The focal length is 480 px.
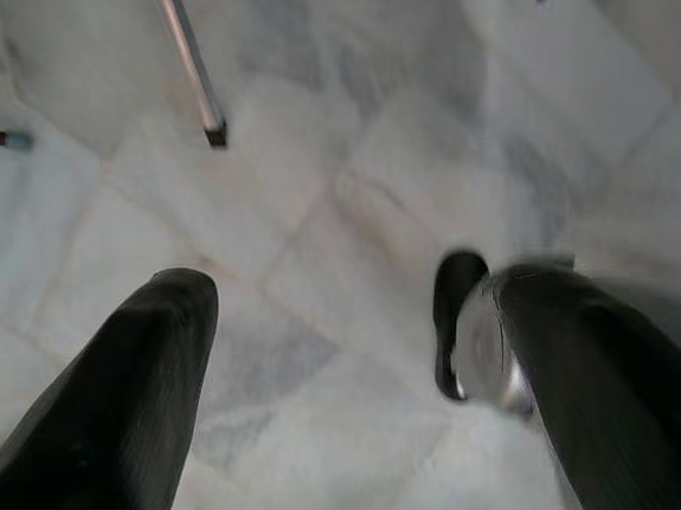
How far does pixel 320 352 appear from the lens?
2.101ft

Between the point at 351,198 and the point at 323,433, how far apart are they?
12.52 inches

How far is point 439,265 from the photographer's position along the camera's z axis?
24.48 inches

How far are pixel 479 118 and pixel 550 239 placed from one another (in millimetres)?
177

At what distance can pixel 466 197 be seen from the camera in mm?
614

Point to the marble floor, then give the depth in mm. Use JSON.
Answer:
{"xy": [339, 176], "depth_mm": 622}

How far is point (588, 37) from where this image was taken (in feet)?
1.942

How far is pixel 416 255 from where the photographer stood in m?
0.624

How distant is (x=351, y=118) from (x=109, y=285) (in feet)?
1.307

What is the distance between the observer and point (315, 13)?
60.8cm

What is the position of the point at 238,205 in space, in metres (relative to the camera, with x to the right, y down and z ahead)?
(-0.135, -0.065, 0.634)

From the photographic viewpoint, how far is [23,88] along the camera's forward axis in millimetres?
647

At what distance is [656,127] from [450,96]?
0.832ft

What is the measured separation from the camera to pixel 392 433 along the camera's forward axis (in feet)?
2.099

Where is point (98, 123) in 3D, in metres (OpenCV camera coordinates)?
(-0.325, -0.177, 0.639)
